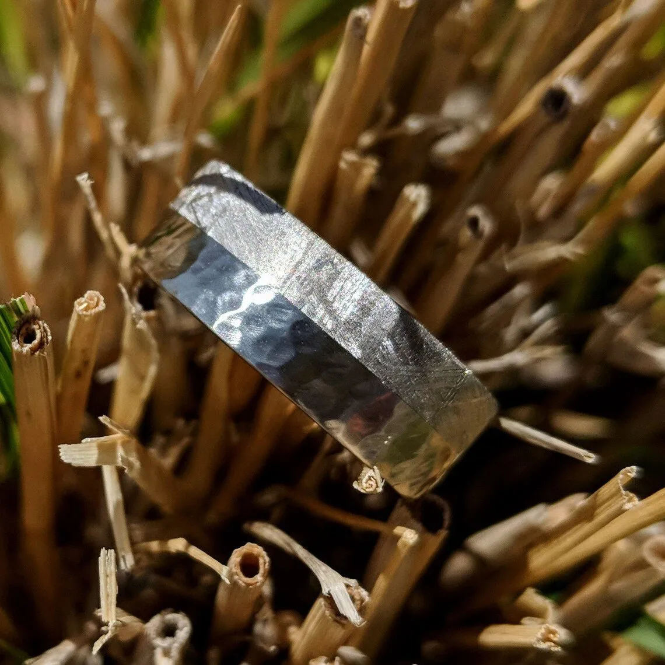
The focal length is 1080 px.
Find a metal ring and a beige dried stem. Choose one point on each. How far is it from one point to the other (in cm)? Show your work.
Metal ring: at (317, 329), depth ~ 5.9 cm
Beige dried stem: at (38, 460), depth ~ 6.3 cm
Difference across the image ~ 1.8 cm
Depth difference = 6.3 - 5.9 = 0.4 cm
Total distance = sqrt(difference across the image**2 + depth difference**2) = sqrt(1.8**2 + 0.4**2) = 1.8 cm
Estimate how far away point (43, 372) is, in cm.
5.8
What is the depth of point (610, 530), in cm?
6.0
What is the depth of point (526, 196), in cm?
7.8
